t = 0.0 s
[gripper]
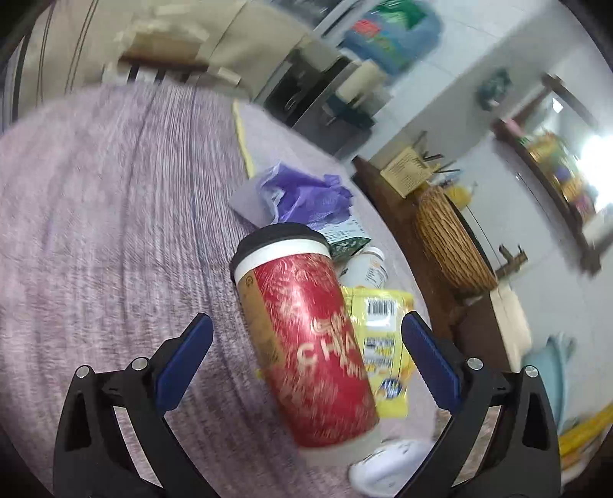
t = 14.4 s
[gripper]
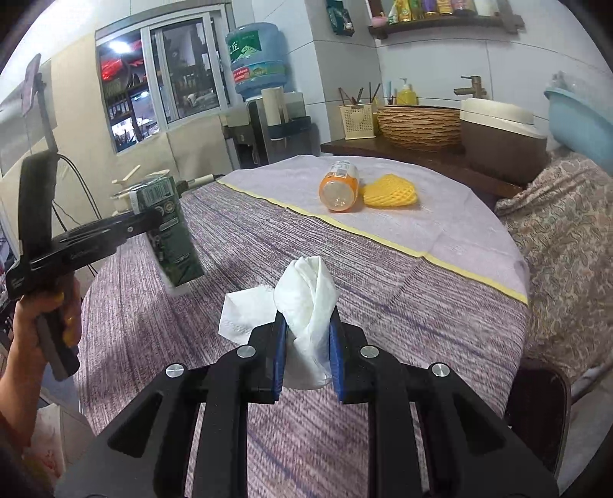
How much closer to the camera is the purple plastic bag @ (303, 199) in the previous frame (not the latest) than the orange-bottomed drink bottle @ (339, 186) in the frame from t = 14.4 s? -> 0.110 meters.
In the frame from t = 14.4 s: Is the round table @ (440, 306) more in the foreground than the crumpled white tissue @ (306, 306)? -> No.
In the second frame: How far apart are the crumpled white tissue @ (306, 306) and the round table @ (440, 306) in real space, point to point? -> 0.154 meters.
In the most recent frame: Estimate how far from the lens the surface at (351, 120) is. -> 0.878 meters.
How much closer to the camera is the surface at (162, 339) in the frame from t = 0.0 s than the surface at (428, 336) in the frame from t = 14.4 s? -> 0.022 meters.
